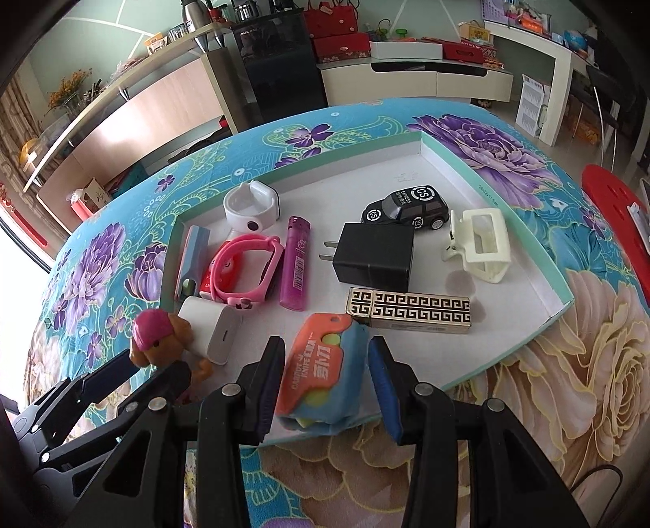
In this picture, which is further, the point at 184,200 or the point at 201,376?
the point at 184,200

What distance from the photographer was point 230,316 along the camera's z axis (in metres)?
0.166

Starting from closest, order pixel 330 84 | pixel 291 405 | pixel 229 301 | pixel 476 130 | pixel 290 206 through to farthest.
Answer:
pixel 291 405
pixel 229 301
pixel 290 206
pixel 476 130
pixel 330 84

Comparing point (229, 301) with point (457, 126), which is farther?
point (457, 126)

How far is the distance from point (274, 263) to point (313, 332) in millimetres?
70

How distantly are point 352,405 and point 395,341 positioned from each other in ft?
0.182

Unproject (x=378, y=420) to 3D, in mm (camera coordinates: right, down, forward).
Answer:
(32, 85, 129)

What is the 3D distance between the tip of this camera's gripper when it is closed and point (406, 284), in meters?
0.065

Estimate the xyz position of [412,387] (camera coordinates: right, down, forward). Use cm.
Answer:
(3.1, 3.8, 7.8)

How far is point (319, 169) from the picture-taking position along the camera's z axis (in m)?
0.242

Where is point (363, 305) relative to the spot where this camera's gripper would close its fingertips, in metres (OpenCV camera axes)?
(0.023, -0.020, 0.022)

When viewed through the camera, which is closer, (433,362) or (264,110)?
(433,362)

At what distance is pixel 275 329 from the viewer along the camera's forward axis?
0.172 meters

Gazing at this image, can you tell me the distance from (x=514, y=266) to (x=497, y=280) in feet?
0.100

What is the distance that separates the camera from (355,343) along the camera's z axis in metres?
0.129

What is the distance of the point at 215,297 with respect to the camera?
168 mm

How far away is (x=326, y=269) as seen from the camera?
19.0 cm

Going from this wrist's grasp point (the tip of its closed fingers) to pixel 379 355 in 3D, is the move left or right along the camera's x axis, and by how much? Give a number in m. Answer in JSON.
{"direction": "right", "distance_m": 0.023}

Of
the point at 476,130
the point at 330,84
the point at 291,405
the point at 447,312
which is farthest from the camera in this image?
the point at 330,84

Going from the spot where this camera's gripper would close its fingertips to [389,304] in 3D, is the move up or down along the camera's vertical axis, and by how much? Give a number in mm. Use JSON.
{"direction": "up", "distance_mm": 22}

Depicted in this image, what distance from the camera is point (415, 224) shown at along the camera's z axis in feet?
0.595

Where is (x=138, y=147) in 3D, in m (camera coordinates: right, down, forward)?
(-1.139, -0.814, 1.052)

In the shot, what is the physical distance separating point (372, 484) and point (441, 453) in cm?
9.4

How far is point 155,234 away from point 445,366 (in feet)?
1.148

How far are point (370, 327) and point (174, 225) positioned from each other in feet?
0.716

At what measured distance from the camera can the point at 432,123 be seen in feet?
0.911

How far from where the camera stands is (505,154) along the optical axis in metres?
0.226
